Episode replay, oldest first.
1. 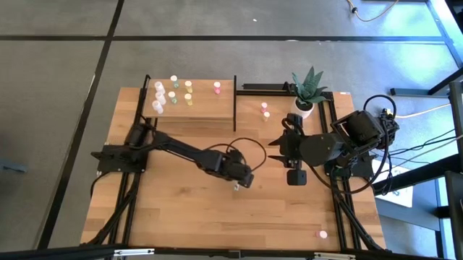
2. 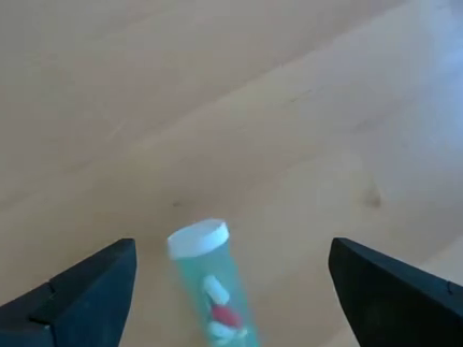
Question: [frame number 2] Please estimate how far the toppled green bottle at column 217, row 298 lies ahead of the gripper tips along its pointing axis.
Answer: around 0.043 m

